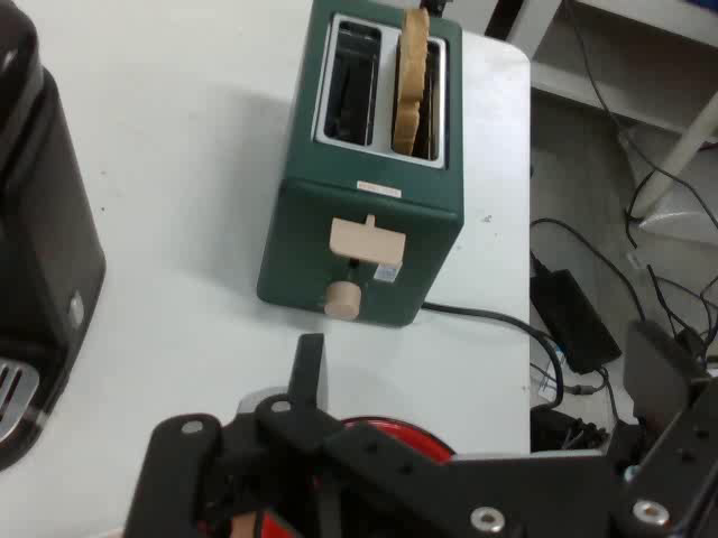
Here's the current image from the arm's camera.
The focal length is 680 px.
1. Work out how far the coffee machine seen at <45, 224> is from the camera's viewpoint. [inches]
approximately 15.2 inches
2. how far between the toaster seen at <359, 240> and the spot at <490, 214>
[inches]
approximately 10.4 inches
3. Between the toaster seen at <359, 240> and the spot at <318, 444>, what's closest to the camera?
the spot at <318, 444>
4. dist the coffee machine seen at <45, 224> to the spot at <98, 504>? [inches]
approximately 7.6 inches
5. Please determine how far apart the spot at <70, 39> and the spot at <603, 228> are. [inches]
approximately 46.0 inches
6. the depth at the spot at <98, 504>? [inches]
approximately 17.8 inches
